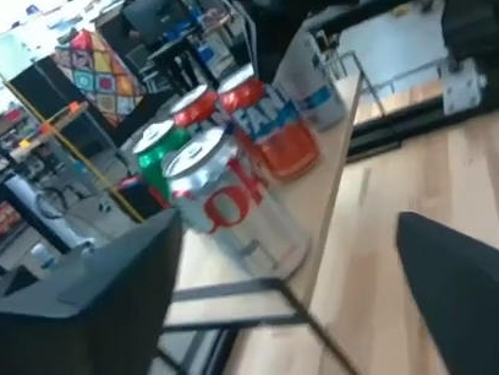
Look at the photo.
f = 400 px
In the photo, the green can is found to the left of the gripper.
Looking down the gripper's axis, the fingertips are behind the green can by 29.1 cm.
